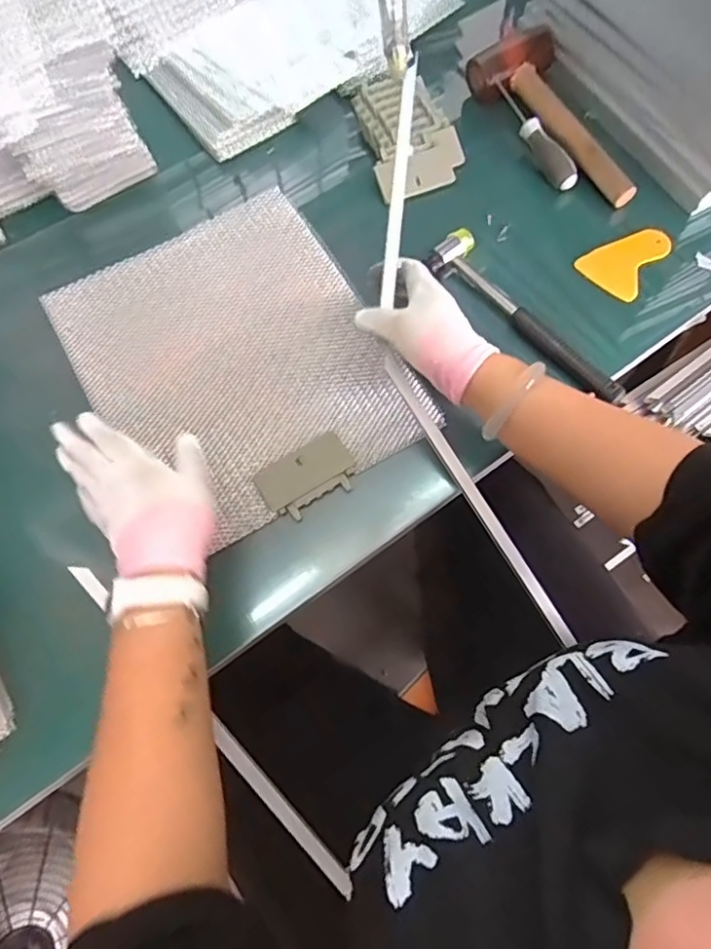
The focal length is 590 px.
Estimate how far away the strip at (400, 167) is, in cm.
53.8
